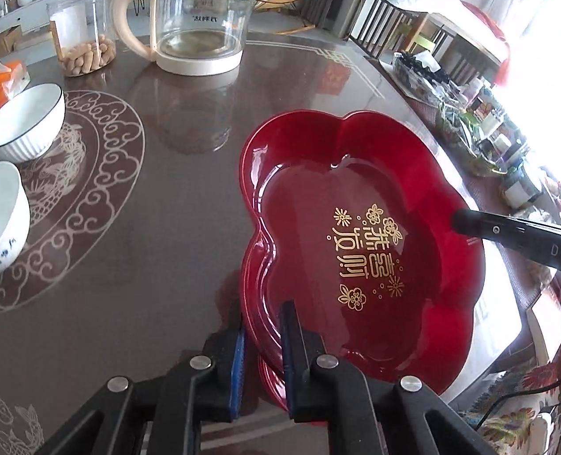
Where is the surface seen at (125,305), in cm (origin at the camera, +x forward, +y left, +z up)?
(18.3, 12.1, -6.0)

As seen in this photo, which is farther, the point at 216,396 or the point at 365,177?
the point at 365,177

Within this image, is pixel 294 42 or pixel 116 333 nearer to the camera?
pixel 116 333

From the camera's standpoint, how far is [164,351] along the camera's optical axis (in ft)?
0.575

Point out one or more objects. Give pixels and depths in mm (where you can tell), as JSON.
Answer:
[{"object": "red flower-shaped plate", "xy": [358, 220], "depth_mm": 174}, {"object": "glass kettle", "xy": [199, 17]}]

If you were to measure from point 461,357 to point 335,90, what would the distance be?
1.401ft

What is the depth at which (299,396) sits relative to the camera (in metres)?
0.065

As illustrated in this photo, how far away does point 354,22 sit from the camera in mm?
1748

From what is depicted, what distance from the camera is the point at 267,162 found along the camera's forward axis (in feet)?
0.517

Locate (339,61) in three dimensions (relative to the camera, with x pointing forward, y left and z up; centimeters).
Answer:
(49.3, -12.9, 35.5)

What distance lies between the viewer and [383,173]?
194mm

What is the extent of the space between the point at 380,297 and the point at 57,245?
0.268 meters

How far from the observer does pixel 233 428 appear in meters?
0.159

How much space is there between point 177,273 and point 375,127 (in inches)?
7.52

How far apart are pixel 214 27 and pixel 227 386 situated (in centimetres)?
41.4

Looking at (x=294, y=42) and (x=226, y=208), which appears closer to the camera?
(x=226, y=208)

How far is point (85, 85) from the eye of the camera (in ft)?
0.961

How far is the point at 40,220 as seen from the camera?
0.621ft
